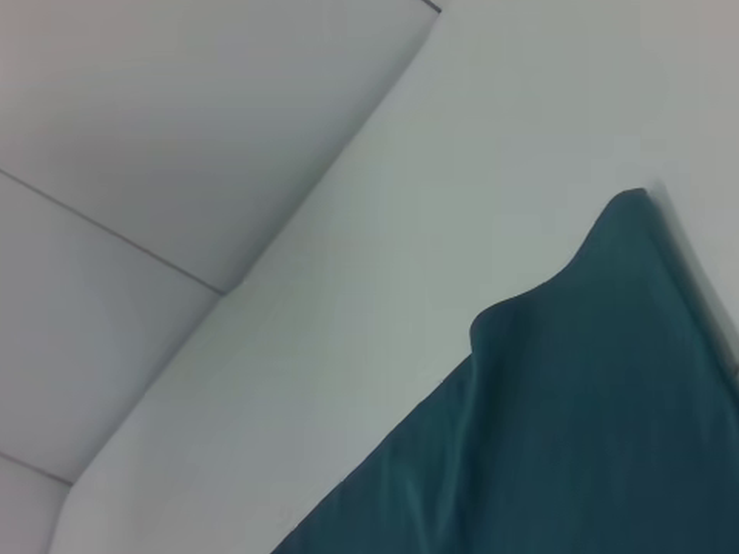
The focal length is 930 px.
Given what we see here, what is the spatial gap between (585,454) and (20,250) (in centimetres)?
78.7

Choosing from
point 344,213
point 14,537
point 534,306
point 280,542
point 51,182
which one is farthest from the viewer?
point 14,537

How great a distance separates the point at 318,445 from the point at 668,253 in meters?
0.306

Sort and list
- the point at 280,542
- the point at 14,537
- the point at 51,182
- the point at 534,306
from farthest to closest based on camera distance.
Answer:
the point at 14,537
the point at 51,182
the point at 280,542
the point at 534,306

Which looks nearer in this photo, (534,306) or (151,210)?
(534,306)

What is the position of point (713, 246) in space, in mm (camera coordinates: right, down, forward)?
(147, -13, 405)

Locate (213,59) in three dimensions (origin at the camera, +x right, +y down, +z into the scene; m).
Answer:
(-0.149, -0.208, 0.906)

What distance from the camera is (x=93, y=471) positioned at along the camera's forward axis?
3.844 ft

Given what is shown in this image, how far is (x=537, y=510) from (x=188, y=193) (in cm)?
66.0

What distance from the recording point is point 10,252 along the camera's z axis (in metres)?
1.026

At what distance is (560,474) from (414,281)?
0.834 ft

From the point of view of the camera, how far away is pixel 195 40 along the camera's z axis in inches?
35.26

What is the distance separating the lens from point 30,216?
1.002m

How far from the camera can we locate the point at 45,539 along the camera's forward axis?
1155 millimetres

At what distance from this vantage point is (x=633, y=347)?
413 mm

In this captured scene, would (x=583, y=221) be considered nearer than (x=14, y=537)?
Yes

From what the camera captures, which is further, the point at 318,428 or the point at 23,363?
the point at 23,363

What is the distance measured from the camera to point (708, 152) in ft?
1.451

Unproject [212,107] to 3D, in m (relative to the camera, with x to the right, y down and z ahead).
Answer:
(-0.156, -0.168, 0.934)

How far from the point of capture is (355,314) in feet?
2.321

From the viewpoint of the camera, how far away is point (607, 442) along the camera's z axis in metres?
0.398

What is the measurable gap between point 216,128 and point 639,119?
53.5 centimetres

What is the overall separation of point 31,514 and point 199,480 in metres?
0.456
